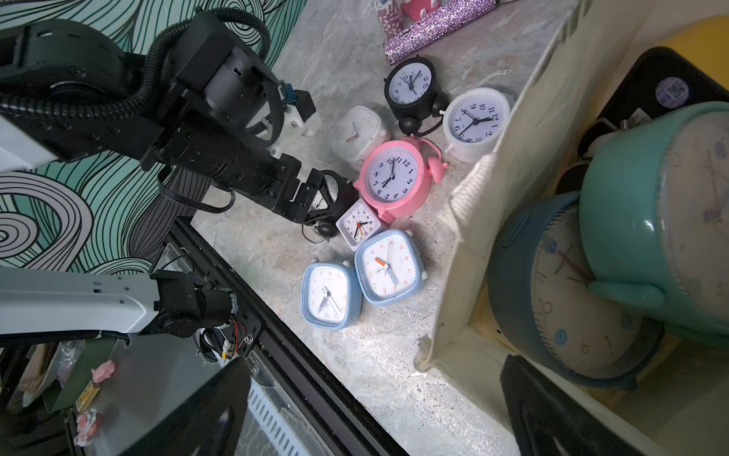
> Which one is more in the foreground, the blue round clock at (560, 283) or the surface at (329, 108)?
The blue round clock at (560, 283) is nearer.
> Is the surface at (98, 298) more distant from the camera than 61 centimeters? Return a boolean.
false
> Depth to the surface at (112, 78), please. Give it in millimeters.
Roughly 176 millimeters.
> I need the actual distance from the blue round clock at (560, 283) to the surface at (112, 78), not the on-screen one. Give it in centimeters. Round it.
Just about 34 centimeters.
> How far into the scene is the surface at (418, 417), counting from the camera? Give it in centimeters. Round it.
Approximately 33 centimeters.
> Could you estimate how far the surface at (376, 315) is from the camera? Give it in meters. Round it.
Maybe 0.39 meters.
